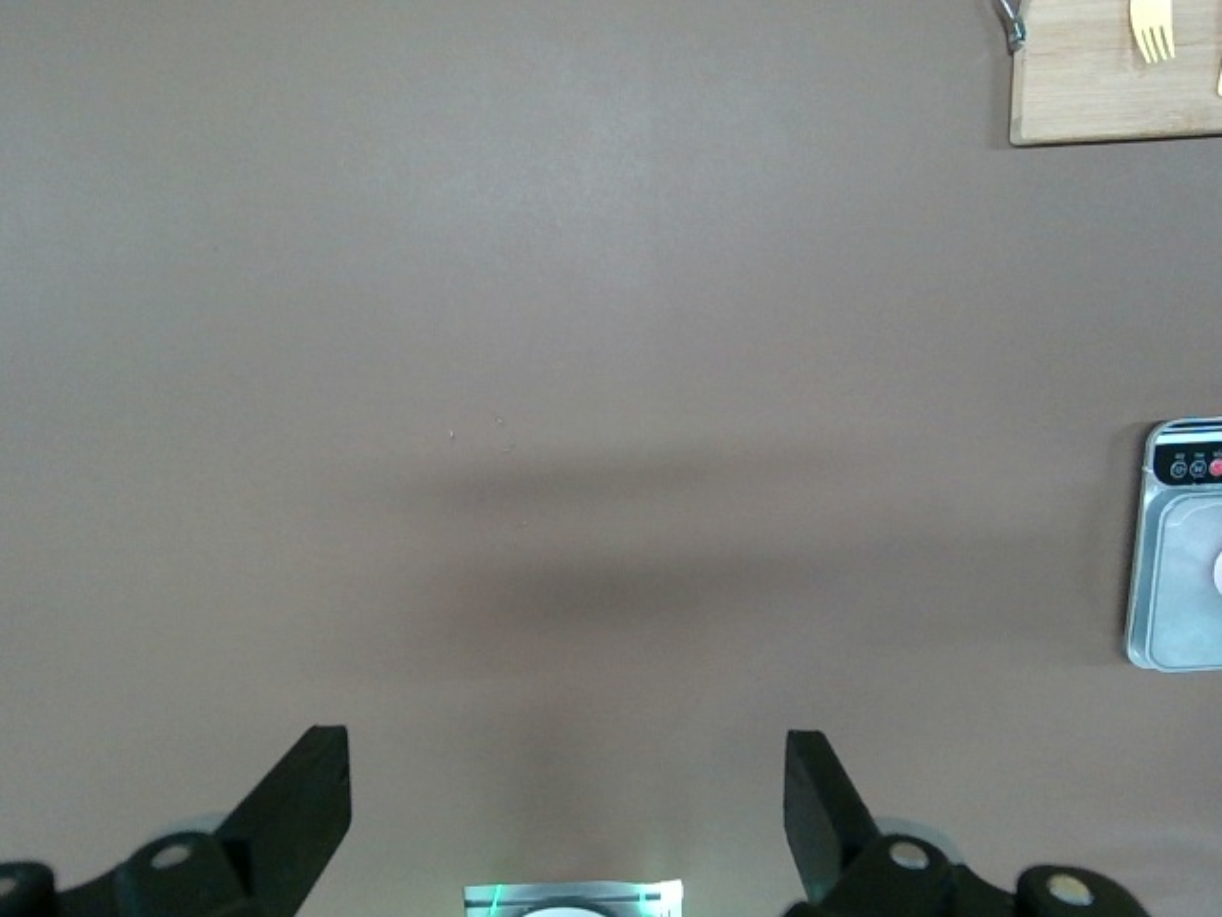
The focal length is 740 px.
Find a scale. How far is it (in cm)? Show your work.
Pixel: (1173, 635)
Opposite edges: (1174, 421), (1174, 671)
Apparent size = 671 − 421 = 250 px
Physical size ≈ 19.6 cm
Depth = focal length × physical size ÷ apparent size = 740 × 19.6 ÷ 250 = 58.0 cm
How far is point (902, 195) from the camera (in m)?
0.522
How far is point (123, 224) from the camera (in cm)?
52.5
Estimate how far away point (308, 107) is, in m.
0.508
